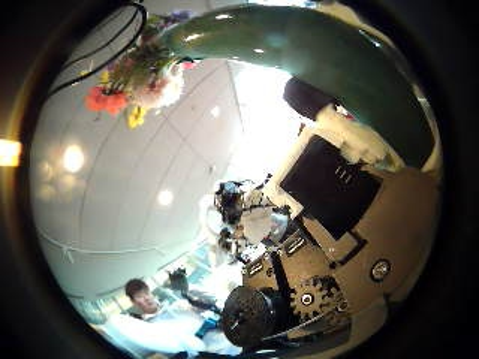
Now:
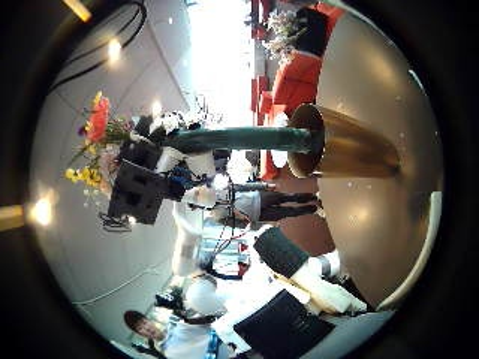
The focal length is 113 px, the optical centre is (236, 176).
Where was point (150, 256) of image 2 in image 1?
[164, 236]
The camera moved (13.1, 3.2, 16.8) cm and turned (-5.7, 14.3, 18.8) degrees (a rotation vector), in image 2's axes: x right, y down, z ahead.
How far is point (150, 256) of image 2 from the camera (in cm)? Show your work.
Same point in image 1: (164, 236)
Lens distortion: too large to triangulate
Depth: about 141.8 cm
